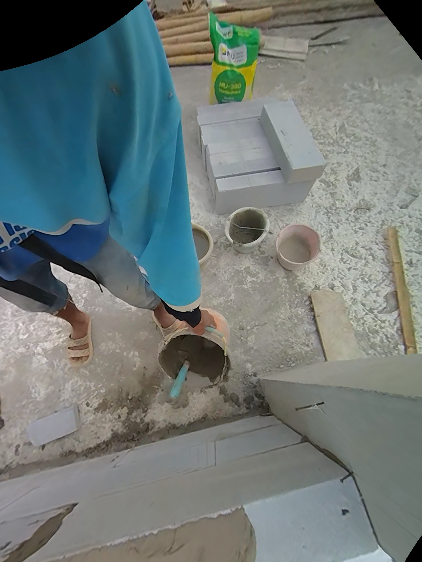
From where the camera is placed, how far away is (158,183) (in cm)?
23.3

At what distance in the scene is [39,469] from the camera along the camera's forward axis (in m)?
0.86

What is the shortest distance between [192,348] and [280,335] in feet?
1.58

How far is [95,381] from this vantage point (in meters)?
1.01

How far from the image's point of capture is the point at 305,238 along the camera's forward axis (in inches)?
47.00

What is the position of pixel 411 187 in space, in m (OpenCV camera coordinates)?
(1.646, -0.771, 1.749)

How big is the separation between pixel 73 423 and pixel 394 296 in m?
1.72

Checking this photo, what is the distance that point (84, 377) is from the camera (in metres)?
1.02

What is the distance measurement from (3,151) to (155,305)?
69.3cm

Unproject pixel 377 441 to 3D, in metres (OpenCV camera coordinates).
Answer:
(0.233, 0.225, 0.298)

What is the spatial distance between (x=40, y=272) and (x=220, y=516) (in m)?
0.71

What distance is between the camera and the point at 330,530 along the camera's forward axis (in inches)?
13.92

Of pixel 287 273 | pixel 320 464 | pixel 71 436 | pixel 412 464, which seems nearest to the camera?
pixel 412 464

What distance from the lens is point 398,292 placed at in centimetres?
117.5

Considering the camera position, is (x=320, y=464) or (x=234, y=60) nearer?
(x=320, y=464)

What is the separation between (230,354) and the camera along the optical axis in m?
0.68

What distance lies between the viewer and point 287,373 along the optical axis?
1.00 m

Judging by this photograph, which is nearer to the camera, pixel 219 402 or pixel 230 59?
pixel 219 402

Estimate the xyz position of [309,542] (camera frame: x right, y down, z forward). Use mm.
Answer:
(161, 430, 348)

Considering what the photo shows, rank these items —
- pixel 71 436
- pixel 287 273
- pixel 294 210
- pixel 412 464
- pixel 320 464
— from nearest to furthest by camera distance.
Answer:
1. pixel 412 464
2. pixel 320 464
3. pixel 71 436
4. pixel 287 273
5. pixel 294 210

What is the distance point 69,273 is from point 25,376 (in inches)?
21.60

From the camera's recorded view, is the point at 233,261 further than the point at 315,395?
Yes

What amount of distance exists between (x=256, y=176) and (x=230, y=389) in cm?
117.3
